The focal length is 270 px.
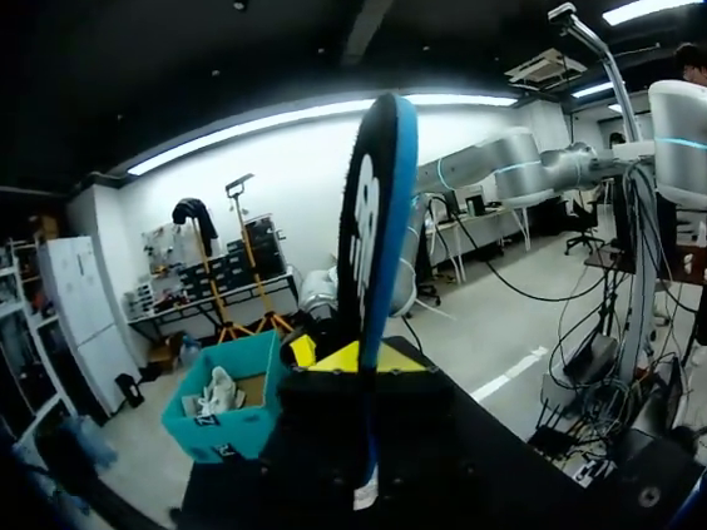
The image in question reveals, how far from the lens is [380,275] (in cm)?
7.7

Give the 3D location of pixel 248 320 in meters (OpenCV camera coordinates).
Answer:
(-1.436, 0.767, 3.379)

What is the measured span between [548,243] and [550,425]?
143.31 inches

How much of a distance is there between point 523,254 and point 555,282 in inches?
47.72

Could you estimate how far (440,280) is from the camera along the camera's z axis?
3.479 metres

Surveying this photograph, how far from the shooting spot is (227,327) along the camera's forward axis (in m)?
2.687

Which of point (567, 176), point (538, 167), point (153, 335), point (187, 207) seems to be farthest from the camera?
point (153, 335)

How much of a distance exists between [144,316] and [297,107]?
11.426 feet

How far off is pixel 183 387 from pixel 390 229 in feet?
2.549

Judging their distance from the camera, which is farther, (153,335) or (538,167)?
(153,335)

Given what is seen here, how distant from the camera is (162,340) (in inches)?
125.06

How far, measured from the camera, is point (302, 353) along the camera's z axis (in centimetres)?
29.1

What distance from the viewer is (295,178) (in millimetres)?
3264

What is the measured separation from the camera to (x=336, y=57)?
2.608 meters

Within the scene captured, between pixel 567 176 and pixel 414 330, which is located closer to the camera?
pixel 567 176

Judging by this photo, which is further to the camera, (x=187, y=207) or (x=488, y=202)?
(x=488, y=202)

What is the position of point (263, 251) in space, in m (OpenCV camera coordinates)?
(-1.029, -0.150, 2.910)

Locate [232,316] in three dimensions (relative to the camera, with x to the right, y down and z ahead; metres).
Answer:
(-1.666, 0.722, 3.329)

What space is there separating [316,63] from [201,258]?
2973 millimetres

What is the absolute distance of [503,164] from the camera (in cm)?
47.5

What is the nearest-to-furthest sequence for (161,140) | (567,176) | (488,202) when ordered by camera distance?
1. (567,176)
2. (161,140)
3. (488,202)

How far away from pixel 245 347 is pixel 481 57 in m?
5.432

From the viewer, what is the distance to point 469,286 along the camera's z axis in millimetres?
2994
